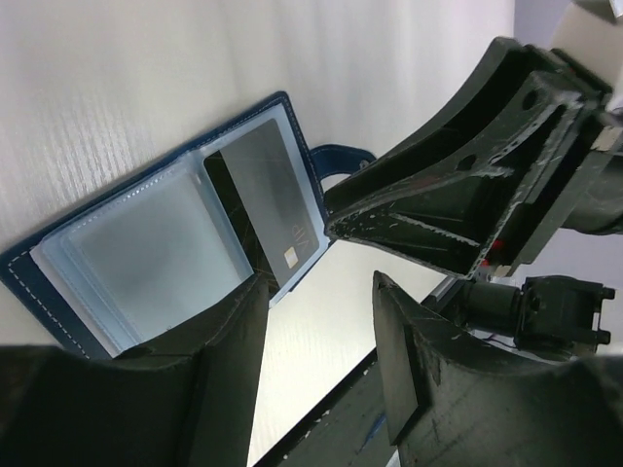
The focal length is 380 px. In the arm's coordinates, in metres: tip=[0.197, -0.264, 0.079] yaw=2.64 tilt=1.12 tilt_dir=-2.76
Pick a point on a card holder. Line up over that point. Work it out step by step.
Card holder: pixel (228, 208)
Where the gripper would land: (222, 265)
Gap right in the picture ≈ 0.004 m
Gap up in the picture ≈ 0.028 m
Picture right, in the arm's axes = (cos(yaw), sin(yaw)) = (cos(2.64), sin(2.64)) = (-0.877, 0.481)
Picture up, in the arm's axes = (-sin(yaw), cos(yaw)) = (-0.481, -0.877)
Move = gap right × picture right + gap up × picture up = 0.004 × (-0.877, 0.481) + 0.028 × (-0.481, -0.877) = (-0.017, -0.023) m
New position = tip + move = (0.197, -0.264) + (-0.017, -0.023) = (0.180, -0.287) m
Distance to move = √((-0.017)² + (-0.023)²) = 0.029 m
Lined up already (within 0.02 m)? 0.029 ≥ 0.02, so no
